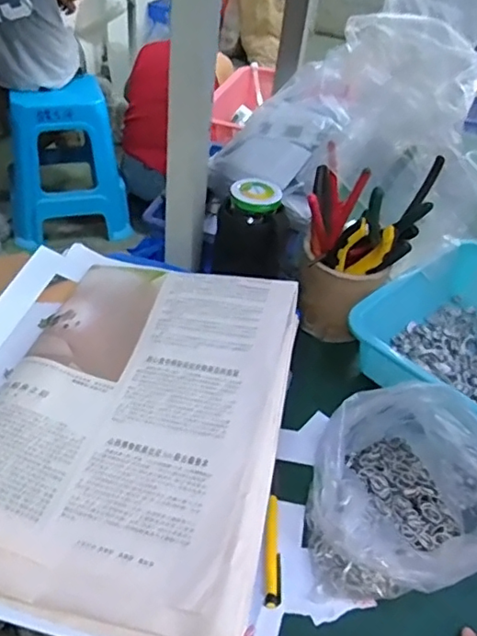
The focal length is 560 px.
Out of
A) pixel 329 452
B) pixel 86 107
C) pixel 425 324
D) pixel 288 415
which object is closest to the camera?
pixel 329 452

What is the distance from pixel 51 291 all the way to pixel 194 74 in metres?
0.220

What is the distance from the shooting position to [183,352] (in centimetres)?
43.0

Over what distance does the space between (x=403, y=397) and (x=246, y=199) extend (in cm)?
22.5

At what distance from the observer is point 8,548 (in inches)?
12.51

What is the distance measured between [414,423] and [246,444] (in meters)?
0.155

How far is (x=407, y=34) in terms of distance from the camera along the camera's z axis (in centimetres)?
89.7

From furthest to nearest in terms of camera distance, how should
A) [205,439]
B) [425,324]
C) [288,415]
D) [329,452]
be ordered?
[425,324], [288,415], [329,452], [205,439]

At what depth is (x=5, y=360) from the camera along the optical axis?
42.6 cm

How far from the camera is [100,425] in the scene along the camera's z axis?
387 mm

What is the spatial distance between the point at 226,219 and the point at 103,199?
1.442 metres

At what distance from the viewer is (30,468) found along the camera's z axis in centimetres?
35.4

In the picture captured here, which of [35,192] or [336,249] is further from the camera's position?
[35,192]

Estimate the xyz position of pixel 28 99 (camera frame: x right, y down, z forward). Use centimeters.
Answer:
(-62.2, -64.5, 164.4)

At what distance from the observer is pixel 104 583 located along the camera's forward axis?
0.312m

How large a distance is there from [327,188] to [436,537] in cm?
35.2

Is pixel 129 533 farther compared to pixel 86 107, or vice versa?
pixel 86 107

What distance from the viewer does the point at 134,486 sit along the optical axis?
35.5 centimetres

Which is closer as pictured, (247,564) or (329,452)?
(247,564)

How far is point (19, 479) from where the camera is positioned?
0.347 metres

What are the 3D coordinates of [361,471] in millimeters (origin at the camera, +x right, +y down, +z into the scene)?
(105, 131, 476)

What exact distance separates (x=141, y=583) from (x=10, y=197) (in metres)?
1.755

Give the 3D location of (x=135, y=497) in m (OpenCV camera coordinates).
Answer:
(-0.065, 0.114, 0.350)
